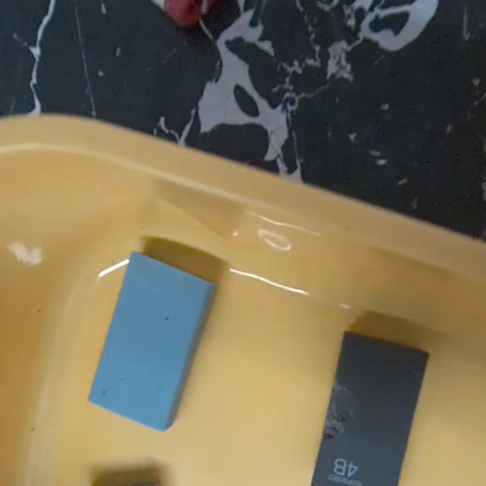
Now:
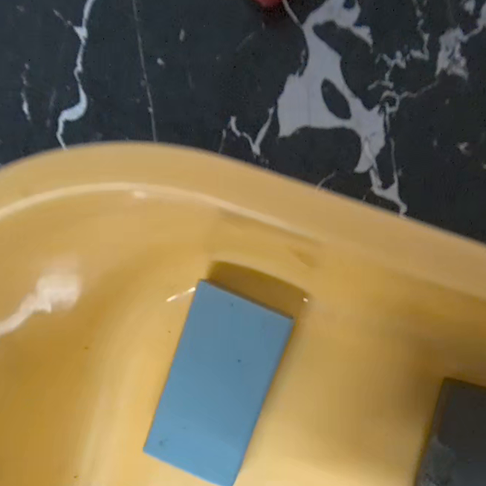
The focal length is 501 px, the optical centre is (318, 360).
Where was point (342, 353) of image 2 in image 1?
[257, 312]
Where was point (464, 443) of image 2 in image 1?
[361, 384]
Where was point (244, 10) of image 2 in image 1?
[167, 30]
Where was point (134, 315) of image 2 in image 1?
[79, 284]
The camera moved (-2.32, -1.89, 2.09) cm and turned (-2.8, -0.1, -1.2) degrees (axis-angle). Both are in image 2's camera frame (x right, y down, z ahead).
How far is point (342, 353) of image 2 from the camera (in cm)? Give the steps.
In image 1: (257, 312)
Lens distortion: small
Corrected for the turn = (257, 312) rotated by (2.8, 0.1, 1.2) degrees = (259, 286)
Shift in x = 259 - 342 = -83 px
Pixels from centre = 259 - 318 = -59 px
Depth = (focal length * move right - pixels from centre * move ahead) / shift = (501 * (-2.32) - (-59) * 2.09) / (-83) = (-1162.32 - (-123.31)) / (-83) = -1039.01 / (-83) = 12.5 cm
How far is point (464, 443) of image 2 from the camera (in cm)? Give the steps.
In image 1: (361, 384)
Lens distortion: small, but non-square pixels can throw off triangulation
Depth by eye: about 12.1 cm
